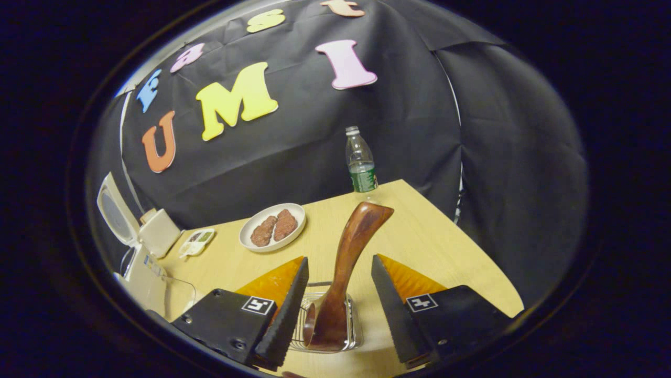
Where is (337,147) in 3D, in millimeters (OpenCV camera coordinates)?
(2, -180, 591)

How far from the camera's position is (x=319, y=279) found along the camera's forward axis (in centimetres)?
25.7

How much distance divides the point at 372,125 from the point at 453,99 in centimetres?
42.8

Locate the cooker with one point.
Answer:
(133, 263)

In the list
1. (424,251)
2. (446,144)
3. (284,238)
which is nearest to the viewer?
(424,251)

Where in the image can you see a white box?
(158, 231)

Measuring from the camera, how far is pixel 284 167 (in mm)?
603

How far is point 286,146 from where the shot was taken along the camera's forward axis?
57.2 centimetres

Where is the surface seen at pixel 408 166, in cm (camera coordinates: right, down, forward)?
(29.0, -11.8, 63.8)

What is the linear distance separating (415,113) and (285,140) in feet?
1.69

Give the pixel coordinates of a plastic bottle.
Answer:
(360, 160)

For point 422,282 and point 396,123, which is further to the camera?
point 396,123

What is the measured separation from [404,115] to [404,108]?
1.25 inches

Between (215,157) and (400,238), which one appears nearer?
(400,238)

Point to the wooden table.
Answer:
(429, 236)

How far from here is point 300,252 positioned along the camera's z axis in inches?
13.09

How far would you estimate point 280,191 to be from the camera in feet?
2.10

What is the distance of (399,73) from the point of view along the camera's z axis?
47.1cm

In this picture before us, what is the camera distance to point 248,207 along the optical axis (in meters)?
0.65

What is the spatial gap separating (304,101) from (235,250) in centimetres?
58.1

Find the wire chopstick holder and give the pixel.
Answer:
[352, 328]

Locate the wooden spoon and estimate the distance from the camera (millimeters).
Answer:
(350, 246), 114 millimeters

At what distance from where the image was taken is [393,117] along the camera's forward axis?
554mm
